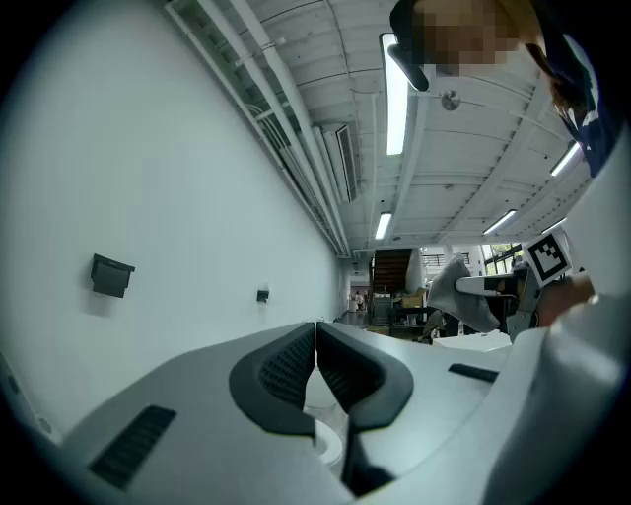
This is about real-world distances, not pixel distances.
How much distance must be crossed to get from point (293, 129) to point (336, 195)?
51.94 inches

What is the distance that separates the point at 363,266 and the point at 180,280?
4.532 metres

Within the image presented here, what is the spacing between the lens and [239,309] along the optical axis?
43.13 inches

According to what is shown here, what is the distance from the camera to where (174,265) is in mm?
655

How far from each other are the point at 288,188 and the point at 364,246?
319.9cm

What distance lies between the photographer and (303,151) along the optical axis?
5.071ft

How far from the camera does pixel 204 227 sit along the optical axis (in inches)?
33.90

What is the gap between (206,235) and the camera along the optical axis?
87.8 centimetres

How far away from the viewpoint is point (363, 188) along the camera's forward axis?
8.449ft

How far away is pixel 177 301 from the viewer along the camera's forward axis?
2.131ft

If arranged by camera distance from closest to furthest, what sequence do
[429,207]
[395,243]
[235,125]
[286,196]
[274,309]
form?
[235,125]
[274,309]
[286,196]
[429,207]
[395,243]

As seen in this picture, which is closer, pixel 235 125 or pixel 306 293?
pixel 235 125

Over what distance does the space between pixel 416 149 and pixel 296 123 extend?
4.908 ft

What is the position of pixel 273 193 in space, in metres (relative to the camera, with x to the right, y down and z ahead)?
(-0.469, -0.651, 1.677)

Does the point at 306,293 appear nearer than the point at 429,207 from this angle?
Yes

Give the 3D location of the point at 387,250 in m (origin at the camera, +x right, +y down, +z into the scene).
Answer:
(2.347, 0.031, 4.441)

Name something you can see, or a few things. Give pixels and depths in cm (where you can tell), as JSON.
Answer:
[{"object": "dark staircase", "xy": [391, 268], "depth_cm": 433.0}, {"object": "high ribbed white ceiling", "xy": [463, 167]}]

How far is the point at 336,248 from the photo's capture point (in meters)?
4.507
